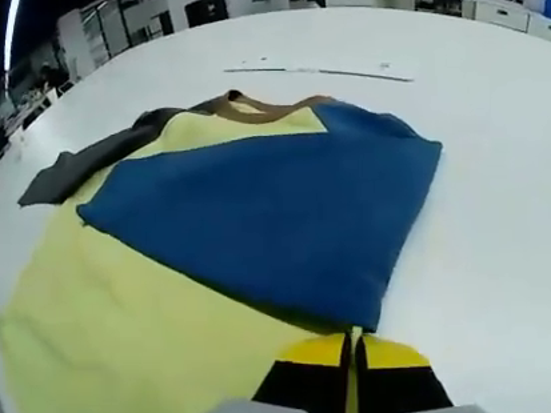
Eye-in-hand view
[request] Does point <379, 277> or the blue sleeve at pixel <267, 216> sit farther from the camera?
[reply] the blue sleeve at pixel <267, 216>
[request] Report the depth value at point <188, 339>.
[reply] around 13.3 centimeters
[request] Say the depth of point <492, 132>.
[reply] around 19.0 centimeters
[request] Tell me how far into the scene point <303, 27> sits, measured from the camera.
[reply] around 54.9 centimeters
